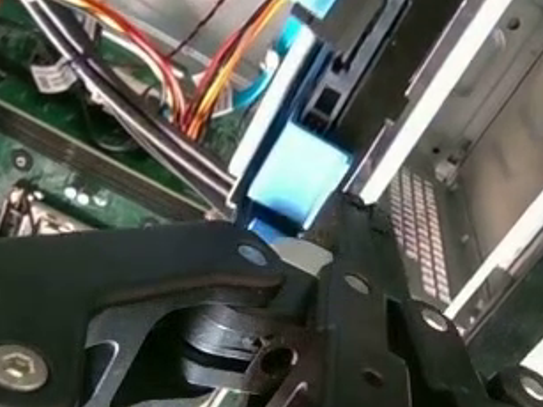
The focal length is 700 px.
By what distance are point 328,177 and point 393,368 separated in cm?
11.3

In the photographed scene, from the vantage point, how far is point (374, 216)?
164 millimetres

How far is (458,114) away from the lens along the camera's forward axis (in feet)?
1.144

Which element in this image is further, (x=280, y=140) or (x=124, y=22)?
(x=124, y=22)

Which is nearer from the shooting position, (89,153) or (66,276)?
(66,276)

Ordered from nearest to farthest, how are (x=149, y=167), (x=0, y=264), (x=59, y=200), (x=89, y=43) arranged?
(x=0, y=264)
(x=89, y=43)
(x=149, y=167)
(x=59, y=200)

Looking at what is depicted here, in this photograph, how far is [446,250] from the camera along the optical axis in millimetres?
286

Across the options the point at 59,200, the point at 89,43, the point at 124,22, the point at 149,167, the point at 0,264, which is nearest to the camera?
the point at 0,264

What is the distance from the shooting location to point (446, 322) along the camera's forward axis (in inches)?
5.02

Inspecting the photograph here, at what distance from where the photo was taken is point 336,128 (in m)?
0.204

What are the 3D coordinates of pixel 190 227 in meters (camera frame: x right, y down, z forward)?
(-0.013, 0.004, 0.115)

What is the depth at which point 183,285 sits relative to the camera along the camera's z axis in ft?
0.335

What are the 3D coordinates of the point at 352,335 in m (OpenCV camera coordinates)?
(0.012, 0.020, 0.102)

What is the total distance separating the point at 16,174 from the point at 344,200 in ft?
0.873

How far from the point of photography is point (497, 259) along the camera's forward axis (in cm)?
19.9

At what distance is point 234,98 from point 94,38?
0.199 ft

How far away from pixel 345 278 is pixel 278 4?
18.0cm

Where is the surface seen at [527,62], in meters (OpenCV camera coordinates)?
(0.121, -0.066, 0.333)

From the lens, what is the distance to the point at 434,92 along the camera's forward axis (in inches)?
7.72

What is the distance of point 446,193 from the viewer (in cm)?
34.6

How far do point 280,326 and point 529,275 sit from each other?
10.5cm

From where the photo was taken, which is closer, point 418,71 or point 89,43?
point 418,71

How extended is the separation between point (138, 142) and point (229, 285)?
0.663 ft
